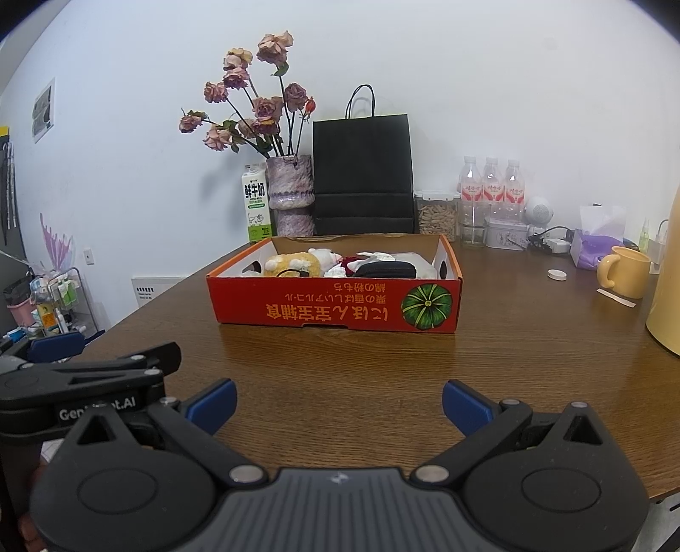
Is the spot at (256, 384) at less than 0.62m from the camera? Yes
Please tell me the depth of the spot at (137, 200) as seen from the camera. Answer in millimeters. About 1081mm
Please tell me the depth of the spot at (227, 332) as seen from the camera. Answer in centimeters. About 41.5cm
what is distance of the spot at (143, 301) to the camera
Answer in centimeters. About 129.6cm
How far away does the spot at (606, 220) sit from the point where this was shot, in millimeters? About 515mm
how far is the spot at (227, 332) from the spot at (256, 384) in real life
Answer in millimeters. About 133mm
